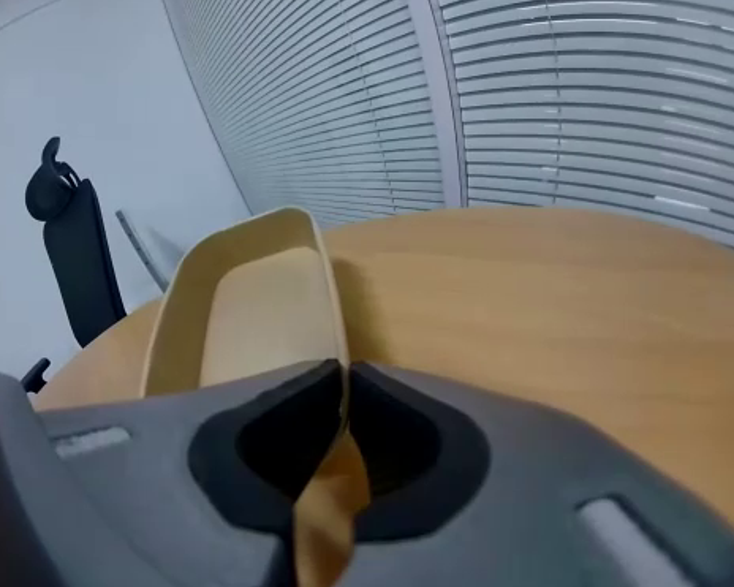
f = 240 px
Prompt: Depth estimate for the point at [350, 166], please.
Response: 21.4 inches

Prompt: Depth estimate for the point at [438, 244], please.
Response: 9.7 inches

Prompt: Depth estimate for the point at [389, 265], please.
Response: 9.5 inches

Prompt: Depth estimate for the point at [527, 279], please.
Response: 7.4 inches

Prompt: Depth estimate for the point at [241, 89], please.
Response: 21.6 inches

Prompt: Depth estimate for the point at [467, 136], please.
Response: 13.4 inches

Prompt: Distance from camera to the point at [497, 326]: does it exceed 9 inches?
Response: no

